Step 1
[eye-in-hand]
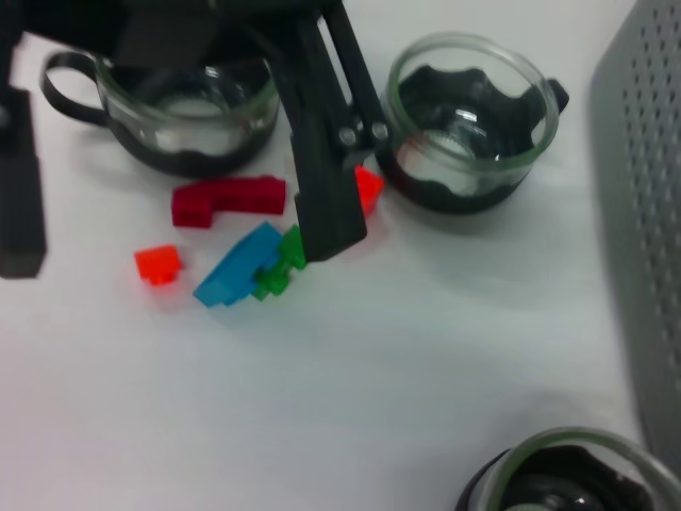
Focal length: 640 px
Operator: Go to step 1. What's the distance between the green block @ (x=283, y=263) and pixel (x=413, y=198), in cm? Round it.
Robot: 7cm
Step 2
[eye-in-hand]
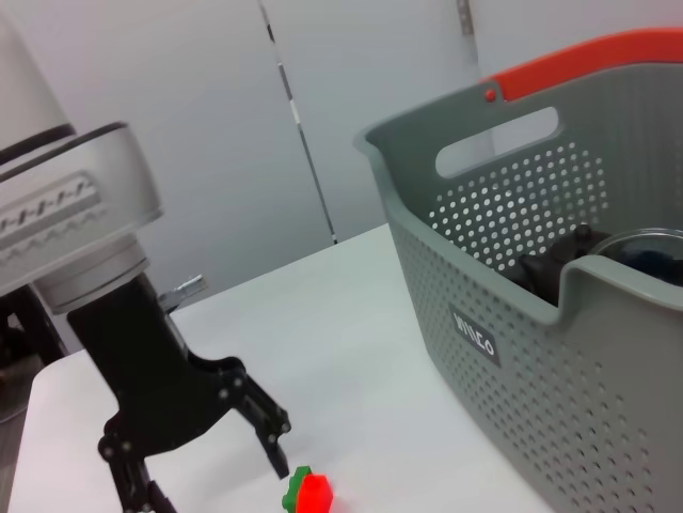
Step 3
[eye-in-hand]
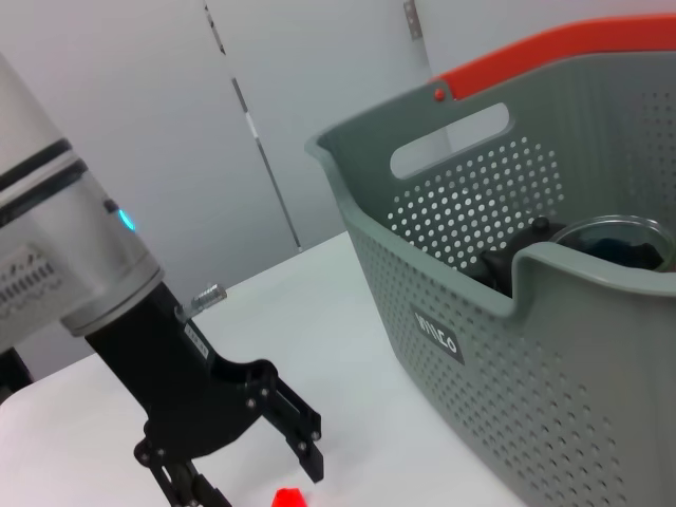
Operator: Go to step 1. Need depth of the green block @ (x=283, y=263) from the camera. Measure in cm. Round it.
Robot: 26cm
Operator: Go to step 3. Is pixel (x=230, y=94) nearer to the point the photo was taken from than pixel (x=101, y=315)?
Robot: No
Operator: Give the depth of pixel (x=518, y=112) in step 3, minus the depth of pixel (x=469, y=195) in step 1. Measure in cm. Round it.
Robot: 25cm
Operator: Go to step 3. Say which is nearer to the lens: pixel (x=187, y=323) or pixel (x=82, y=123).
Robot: Pixel (x=187, y=323)
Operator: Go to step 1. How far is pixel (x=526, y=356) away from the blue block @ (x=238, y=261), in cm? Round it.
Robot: 13cm
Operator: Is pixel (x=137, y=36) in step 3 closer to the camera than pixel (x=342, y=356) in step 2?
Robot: No
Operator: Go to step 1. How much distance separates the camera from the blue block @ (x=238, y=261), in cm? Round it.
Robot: 24cm
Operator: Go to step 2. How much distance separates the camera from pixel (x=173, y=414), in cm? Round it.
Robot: 38cm
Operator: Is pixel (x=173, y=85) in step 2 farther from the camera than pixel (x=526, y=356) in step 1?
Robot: Yes
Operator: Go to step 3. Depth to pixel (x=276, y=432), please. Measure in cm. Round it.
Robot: 50cm
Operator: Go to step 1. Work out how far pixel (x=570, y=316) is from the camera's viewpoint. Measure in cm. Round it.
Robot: 29cm
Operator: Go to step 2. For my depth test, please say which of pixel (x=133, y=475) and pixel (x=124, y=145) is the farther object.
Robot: Pixel (x=133, y=475)
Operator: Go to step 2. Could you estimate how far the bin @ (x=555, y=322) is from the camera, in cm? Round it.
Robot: 26cm
